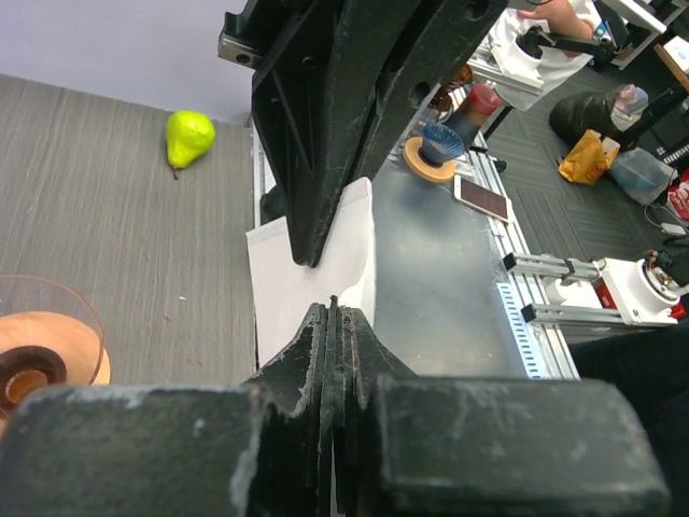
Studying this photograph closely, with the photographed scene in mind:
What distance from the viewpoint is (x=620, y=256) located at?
2664mm

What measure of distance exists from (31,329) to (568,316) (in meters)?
0.844

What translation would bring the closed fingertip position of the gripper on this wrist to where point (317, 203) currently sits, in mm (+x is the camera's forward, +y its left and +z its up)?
(16, 8, 41)

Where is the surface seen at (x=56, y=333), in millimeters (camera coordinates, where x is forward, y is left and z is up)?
(355, 245, -62)

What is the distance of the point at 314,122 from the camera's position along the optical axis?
168 mm

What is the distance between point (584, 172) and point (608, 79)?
2.122 m

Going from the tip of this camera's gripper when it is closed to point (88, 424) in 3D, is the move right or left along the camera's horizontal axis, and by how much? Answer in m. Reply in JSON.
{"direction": "left", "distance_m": 0.016}

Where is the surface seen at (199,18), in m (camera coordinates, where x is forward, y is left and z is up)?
(0.632, 0.220, 0.365)

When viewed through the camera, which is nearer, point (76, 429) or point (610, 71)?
point (76, 429)

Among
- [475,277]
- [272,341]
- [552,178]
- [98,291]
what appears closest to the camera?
[272,341]

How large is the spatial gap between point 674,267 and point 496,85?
759 mm

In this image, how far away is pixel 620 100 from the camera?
109.78 inches

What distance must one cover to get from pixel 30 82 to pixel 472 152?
883 millimetres

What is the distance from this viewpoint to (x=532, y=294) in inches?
33.12

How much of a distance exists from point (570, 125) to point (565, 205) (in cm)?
77.7

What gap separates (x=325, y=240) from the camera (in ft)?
0.579

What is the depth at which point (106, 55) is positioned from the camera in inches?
25.56

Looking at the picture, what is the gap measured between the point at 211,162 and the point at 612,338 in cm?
91.9

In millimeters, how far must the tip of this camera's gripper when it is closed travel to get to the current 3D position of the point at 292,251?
45

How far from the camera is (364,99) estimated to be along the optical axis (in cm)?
14.9

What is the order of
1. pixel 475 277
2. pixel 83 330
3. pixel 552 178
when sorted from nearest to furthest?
pixel 83 330
pixel 475 277
pixel 552 178

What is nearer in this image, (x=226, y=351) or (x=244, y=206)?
(x=226, y=351)

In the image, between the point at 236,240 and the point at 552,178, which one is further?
the point at 552,178

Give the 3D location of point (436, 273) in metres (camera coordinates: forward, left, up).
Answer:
(0.767, -0.165, -0.022)

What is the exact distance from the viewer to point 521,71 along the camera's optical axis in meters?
1.280

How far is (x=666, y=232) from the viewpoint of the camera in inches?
123.36

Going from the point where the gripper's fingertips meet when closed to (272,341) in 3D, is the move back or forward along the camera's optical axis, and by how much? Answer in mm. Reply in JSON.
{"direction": "forward", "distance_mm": 54}
